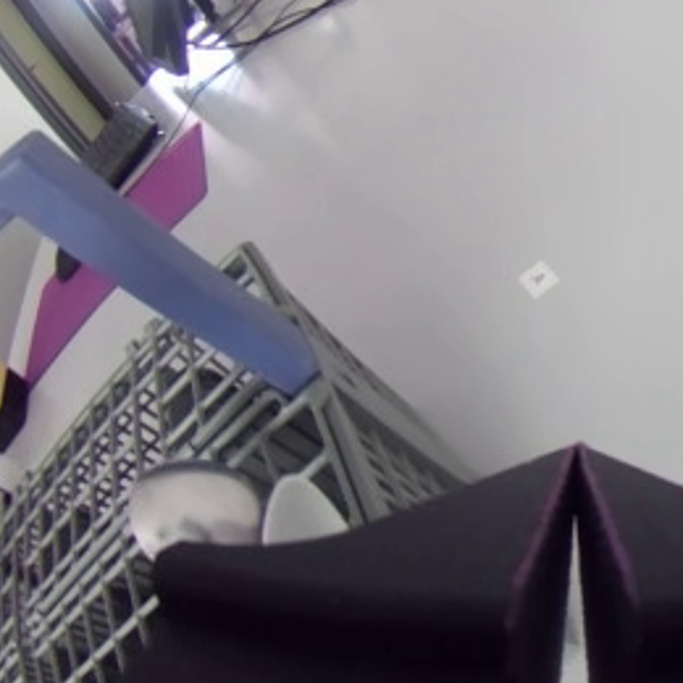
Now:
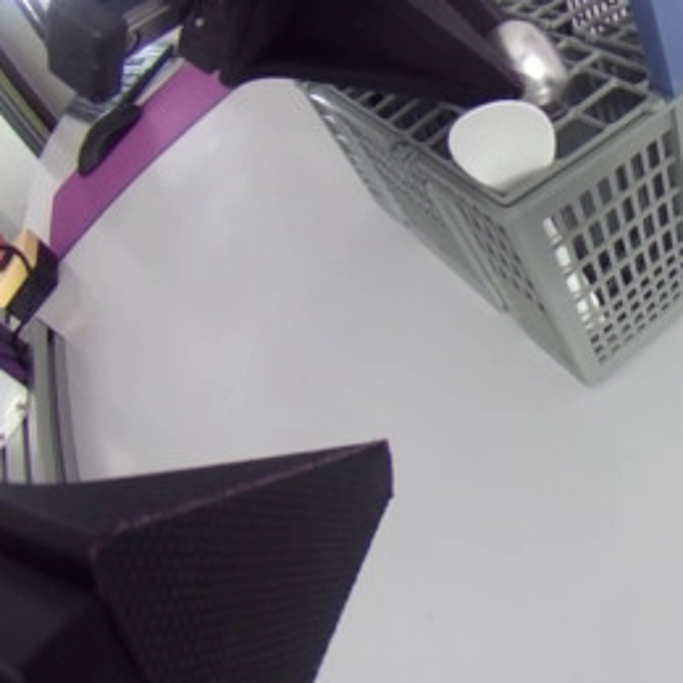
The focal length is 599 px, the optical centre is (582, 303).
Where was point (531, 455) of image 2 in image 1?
out of view
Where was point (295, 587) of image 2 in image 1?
on the gripper
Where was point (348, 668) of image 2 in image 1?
out of view
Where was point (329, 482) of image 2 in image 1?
on the gripper
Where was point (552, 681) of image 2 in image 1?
out of view
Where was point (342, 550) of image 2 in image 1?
on the gripper
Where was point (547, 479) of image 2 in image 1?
out of view
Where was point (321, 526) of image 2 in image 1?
on the gripper
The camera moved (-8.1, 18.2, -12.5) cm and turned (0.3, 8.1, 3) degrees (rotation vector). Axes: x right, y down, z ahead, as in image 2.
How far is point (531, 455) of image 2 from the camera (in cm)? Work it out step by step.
In image 1: out of view, so can't triangulate
Depth ≈ 24.9 cm
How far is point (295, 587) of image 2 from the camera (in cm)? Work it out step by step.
In image 1: it moves with the camera, so can't triangulate
Depth ≈ 6.4 cm
